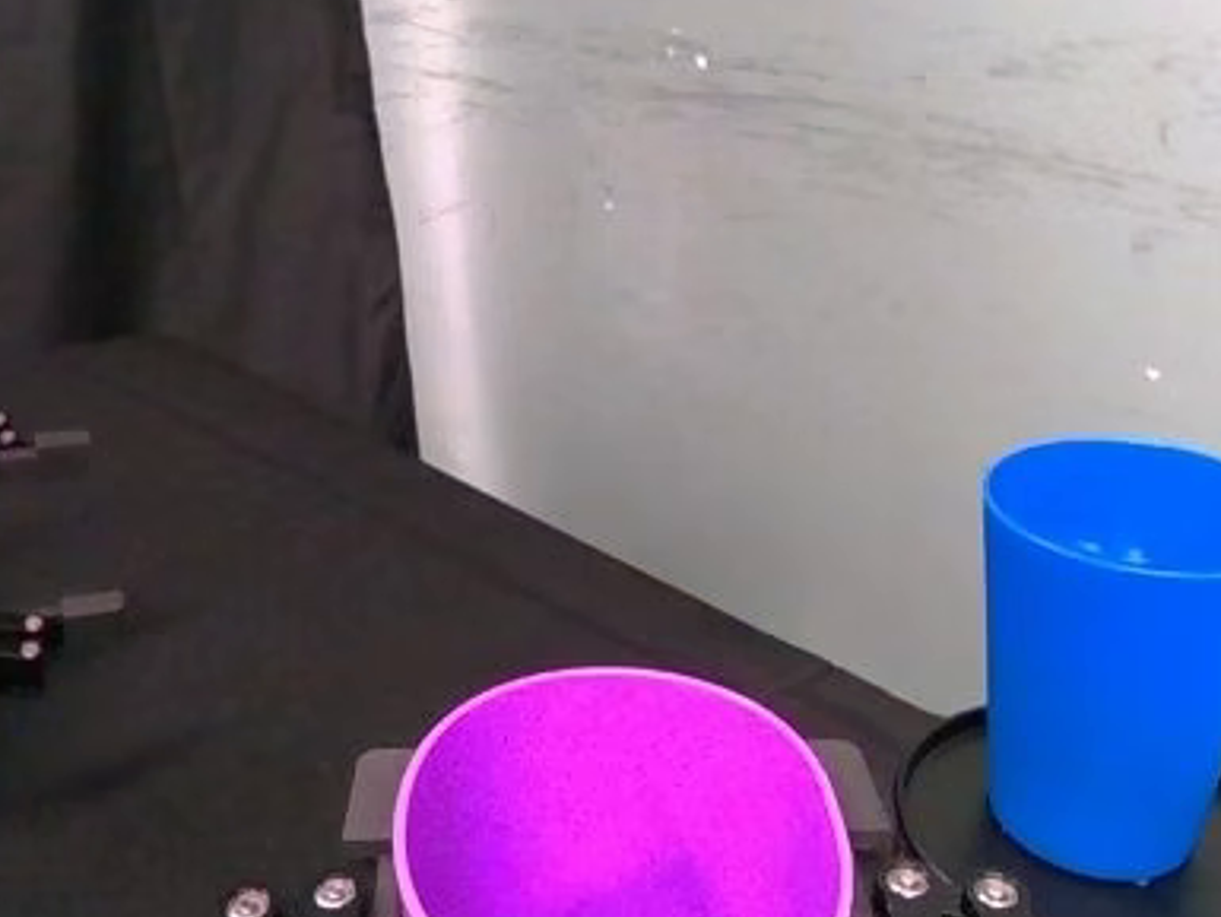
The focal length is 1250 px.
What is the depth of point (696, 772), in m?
0.162
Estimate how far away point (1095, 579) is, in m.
0.237
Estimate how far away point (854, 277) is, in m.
0.798
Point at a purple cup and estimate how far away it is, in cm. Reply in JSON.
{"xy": [623, 855], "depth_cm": 16.7}
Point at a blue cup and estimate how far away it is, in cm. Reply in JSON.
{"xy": [1102, 744], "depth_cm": 25.3}
